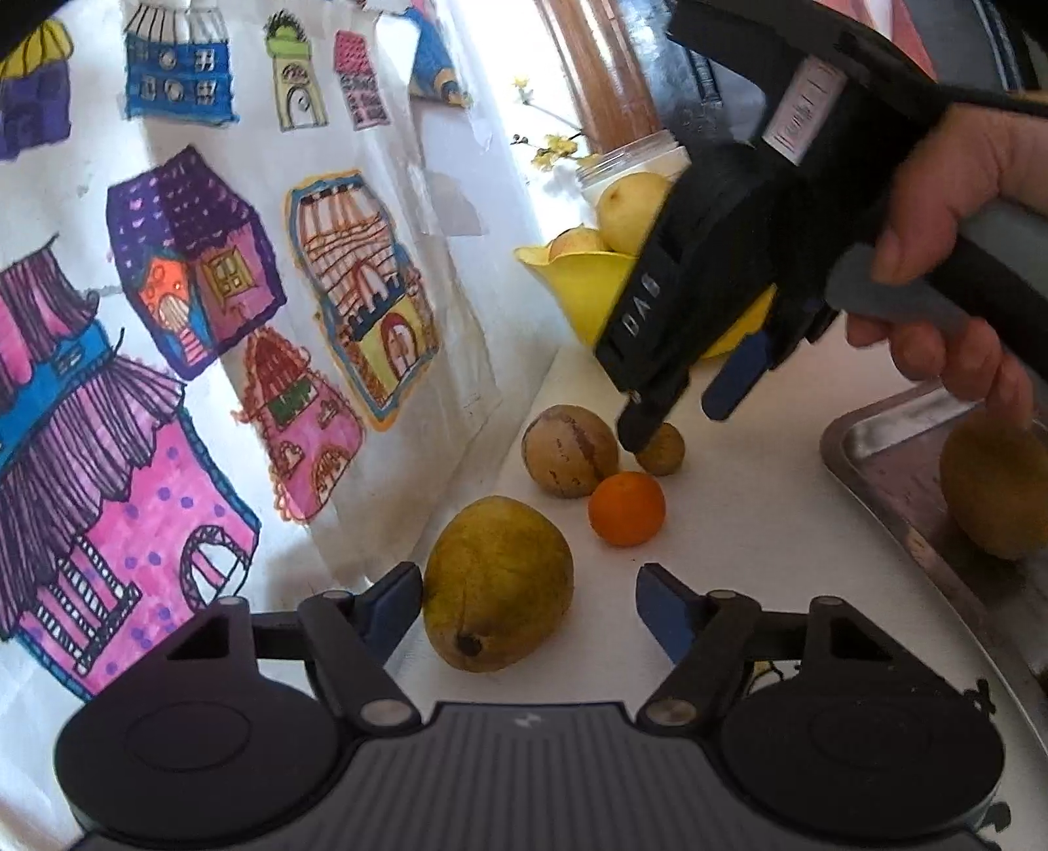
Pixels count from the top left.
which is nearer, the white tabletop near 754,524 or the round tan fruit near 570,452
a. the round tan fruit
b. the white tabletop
b
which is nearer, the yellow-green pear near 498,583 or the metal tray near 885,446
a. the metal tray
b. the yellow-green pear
b
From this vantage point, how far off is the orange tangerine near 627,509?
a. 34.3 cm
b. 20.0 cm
b
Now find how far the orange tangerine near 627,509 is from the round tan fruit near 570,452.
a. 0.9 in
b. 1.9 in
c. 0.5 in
b
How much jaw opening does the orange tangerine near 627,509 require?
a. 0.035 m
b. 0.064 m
a
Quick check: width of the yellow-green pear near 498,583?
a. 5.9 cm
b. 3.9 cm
a
